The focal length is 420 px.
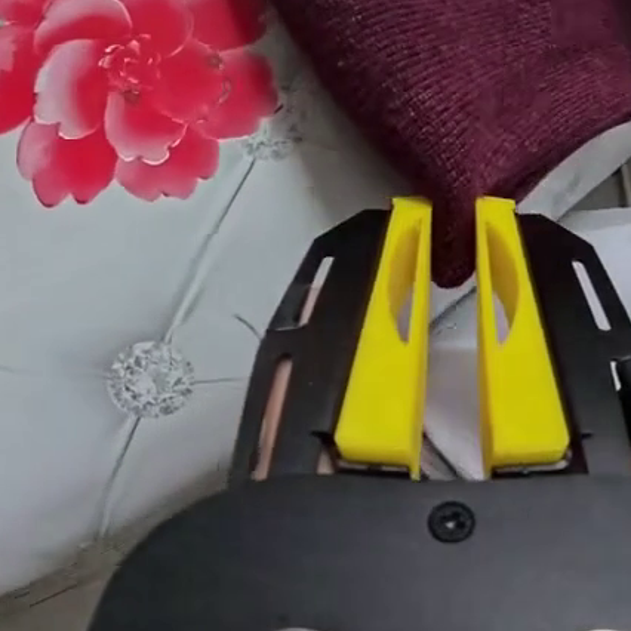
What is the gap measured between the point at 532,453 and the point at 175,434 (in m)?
0.16

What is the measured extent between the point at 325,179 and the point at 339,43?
67 mm

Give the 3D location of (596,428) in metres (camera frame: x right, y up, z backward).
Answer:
(0.045, -0.022, -0.060)

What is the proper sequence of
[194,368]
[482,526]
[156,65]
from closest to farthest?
[482,526] < [156,65] < [194,368]

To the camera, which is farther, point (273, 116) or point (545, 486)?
point (273, 116)

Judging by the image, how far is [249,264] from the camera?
7.32 inches

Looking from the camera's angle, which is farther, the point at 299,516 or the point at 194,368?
the point at 194,368

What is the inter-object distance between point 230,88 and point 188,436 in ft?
0.50

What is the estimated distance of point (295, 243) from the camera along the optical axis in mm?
192

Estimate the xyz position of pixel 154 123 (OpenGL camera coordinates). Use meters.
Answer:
(-0.070, 0.072, -0.159)

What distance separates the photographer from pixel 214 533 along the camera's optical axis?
0.198 ft

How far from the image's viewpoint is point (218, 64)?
160 millimetres

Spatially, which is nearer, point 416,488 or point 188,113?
point 416,488

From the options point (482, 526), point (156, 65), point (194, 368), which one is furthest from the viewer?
point (194, 368)

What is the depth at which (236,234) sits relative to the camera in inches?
7.13

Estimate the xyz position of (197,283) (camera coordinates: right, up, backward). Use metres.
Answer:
(-0.050, 0.011, -0.179)

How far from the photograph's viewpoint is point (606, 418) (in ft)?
0.20

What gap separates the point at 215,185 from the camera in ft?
0.57

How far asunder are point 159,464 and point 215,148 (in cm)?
14.0

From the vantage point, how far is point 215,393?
0.631 ft

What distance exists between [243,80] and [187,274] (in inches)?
3.36

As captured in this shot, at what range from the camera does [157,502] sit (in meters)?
0.20

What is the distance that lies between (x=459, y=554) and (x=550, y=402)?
0.108 ft
